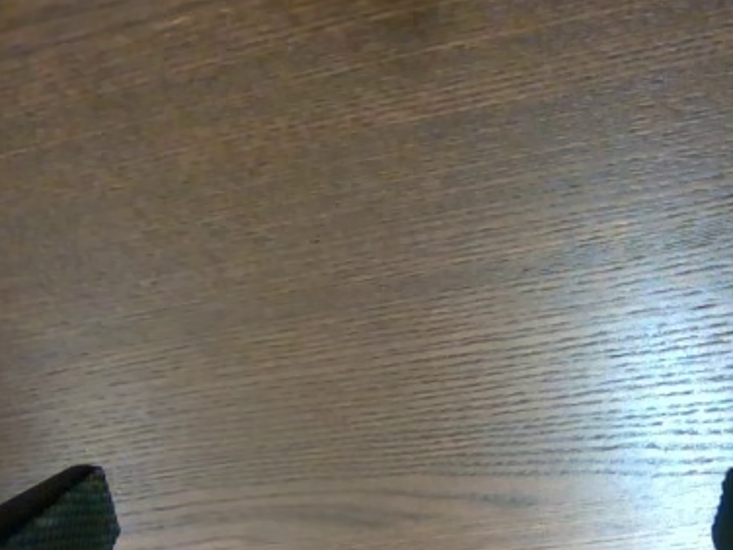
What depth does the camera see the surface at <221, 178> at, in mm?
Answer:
164 mm from the camera.
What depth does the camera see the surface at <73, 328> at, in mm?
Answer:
189 mm from the camera.
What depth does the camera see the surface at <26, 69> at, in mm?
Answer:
155 mm from the camera.
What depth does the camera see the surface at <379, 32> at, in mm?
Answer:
144 mm from the camera.
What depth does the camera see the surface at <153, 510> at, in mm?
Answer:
222 mm from the camera.
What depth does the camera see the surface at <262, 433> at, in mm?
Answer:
202 mm from the camera.
